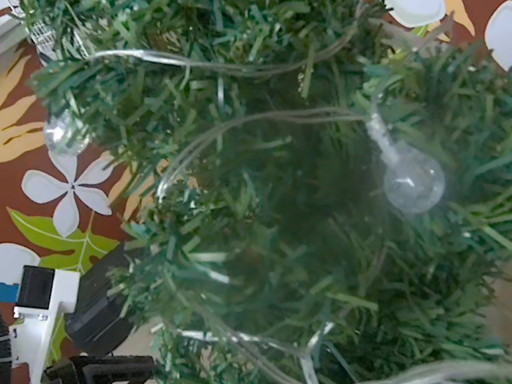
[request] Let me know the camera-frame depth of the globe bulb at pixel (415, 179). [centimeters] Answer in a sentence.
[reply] Measured from the camera, the globe bulb at pixel (415, 179) is 13.8 cm away.
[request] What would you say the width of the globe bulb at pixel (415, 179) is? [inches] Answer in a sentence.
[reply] The real width of the globe bulb at pixel (415, 179) is roughly 0.7 in.
